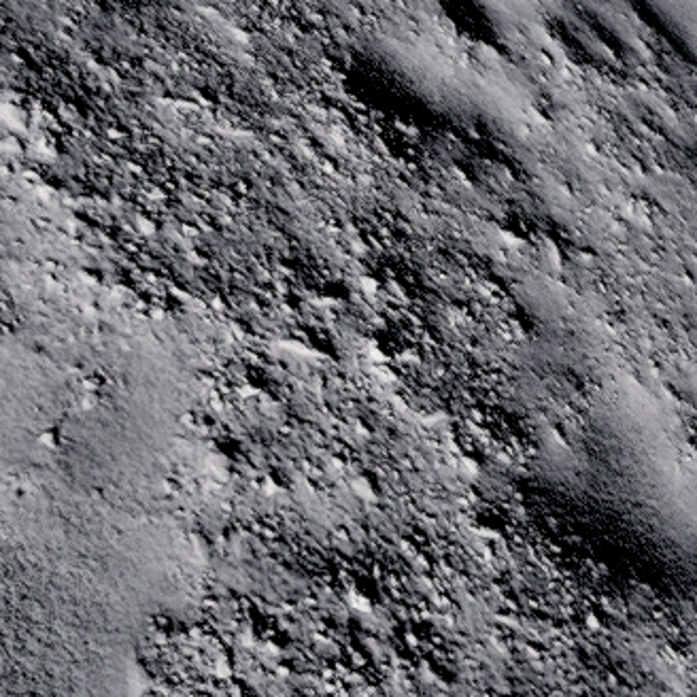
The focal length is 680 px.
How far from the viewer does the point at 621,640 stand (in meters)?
2.51

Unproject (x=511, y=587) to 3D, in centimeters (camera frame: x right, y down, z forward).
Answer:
(58, 85, 241)

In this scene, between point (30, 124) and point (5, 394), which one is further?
point (30, 124)

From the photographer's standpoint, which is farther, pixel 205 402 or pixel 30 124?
pixel 30 124

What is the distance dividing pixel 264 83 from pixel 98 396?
1.58m

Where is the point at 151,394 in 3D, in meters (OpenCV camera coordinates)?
(-0.61, 0.14, 2.16)

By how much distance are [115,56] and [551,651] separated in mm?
2733

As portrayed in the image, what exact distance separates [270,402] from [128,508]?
568 mm

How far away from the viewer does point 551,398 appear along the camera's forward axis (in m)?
2.88

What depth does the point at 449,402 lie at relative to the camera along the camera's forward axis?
8.66 feet

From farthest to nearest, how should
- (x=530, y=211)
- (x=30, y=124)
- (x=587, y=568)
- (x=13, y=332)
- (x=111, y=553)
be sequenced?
1. (x=530, y=211)
2. (x=587, y=568)
3. (x=30, y=124)
4. (x=13, y=332)
5. (x=111, y=553)

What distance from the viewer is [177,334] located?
89.7 inches

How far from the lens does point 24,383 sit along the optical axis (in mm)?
2015

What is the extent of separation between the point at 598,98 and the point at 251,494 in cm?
329

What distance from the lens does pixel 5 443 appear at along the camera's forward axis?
1.93m

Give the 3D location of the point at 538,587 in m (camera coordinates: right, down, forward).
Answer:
(0.70, 0.87, 2.46)

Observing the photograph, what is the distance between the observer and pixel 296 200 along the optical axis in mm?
2735

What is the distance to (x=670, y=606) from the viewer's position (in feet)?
8.79

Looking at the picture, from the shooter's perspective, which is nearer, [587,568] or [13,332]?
[13,332]

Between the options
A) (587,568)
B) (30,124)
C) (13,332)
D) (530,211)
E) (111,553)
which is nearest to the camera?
(111,553)

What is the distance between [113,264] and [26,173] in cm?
42

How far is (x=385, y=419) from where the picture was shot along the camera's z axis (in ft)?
8.14

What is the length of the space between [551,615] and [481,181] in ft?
6.45
